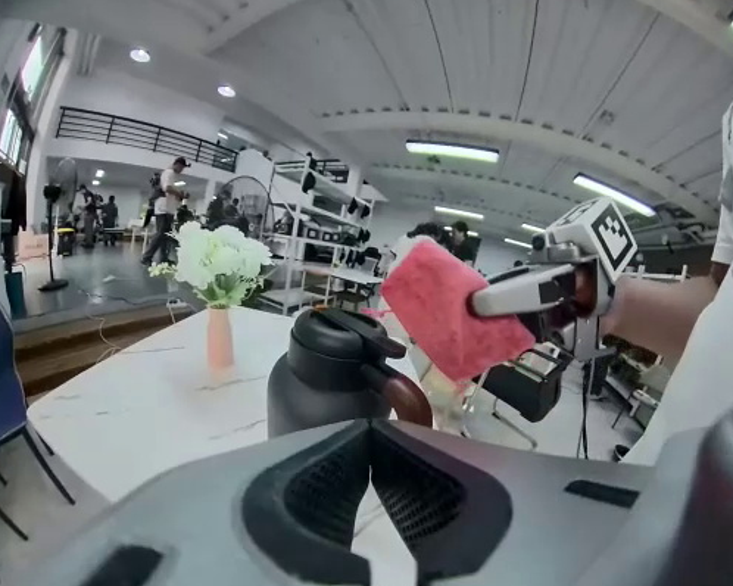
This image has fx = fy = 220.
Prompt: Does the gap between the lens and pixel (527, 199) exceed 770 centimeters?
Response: no

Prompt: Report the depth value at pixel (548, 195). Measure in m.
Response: 3.311 meters

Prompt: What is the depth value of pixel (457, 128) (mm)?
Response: 2314 millimeters

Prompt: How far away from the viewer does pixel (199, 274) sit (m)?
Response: 0.286 meters

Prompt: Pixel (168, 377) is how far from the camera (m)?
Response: 0.327 meters

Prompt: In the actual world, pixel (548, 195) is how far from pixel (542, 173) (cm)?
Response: 85.9 centimeters

